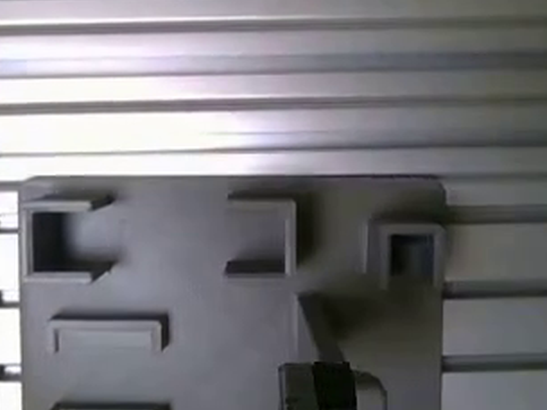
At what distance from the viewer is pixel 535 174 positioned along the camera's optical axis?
0.369 m

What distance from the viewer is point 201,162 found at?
36.4 cm

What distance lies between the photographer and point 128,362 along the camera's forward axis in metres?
0.363

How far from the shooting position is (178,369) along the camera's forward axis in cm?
36.4

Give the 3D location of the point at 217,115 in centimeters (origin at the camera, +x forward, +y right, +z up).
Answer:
(36.3, -2.9, 4.6)

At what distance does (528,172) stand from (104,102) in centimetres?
22.2

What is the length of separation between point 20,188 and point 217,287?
11.3 centimetres

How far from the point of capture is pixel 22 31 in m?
0.358

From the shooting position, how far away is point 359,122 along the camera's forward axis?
0.365m

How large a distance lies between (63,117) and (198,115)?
69mm

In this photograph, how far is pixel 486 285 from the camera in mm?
377

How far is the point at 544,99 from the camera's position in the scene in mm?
366

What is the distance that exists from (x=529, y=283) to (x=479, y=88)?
10.6 centimetres

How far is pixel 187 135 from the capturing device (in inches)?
14.31

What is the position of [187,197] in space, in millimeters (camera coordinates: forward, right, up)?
(360, -44, 4)

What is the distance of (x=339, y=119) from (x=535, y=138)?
0.334 feet

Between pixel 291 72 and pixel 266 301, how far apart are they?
0.118 meters

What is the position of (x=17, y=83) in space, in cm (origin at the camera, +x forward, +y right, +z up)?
(36.0, -13.2, 6.3)
